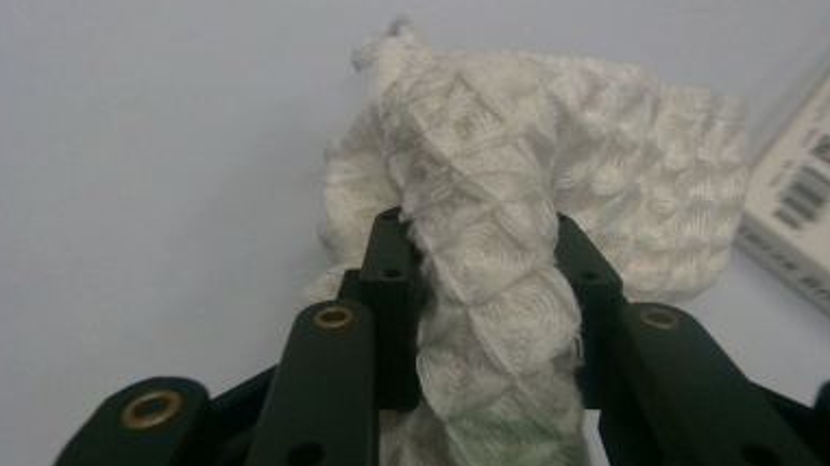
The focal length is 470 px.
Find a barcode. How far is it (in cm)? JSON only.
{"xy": [811, 192], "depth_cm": 16.9}
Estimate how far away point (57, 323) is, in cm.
15.1
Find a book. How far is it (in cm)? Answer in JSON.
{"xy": [820, 229], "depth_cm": 16.4}
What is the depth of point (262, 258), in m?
0.16
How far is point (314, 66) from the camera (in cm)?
19.9
